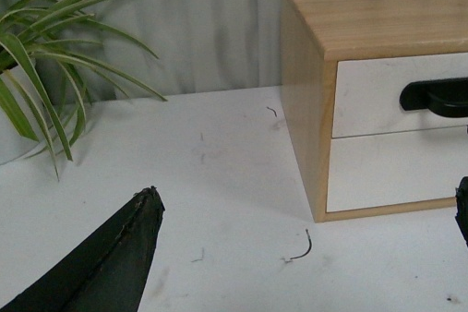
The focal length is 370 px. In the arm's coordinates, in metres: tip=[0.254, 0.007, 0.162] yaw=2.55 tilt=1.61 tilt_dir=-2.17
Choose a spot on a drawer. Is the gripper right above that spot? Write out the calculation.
Drawer: pixel (366, 99)
Going straight down, the gripper lands: below the image
Error right in the image ≈ 0.087 m
Error up in the image ≈ 0.215 m
Image right, in the arm's axes = (cos(yaw), sin(yaw)) = (cos(2.55), sin(2.55)) = (-0.830, 0.558)
Image up, in the arm's axes = (-sin(yaw), cos(yaw)) = (-0.558, -0.830)
Move = error right × image right + error up × image up = 0.087 × (-0.830, 0.558) + 0.215 × (-0.558, -0.830) = (-0.192, -0.130) m
Goal = tip + move = (0.254, 0.007) + (-0.192, -0.130) = (0.062, -0.123) m
Length of the move = √((-0.192)² + (-0.130)²) = 0.232 m
Lined up (within 0.02 m)? 0.232 ≥ 0.02, so no
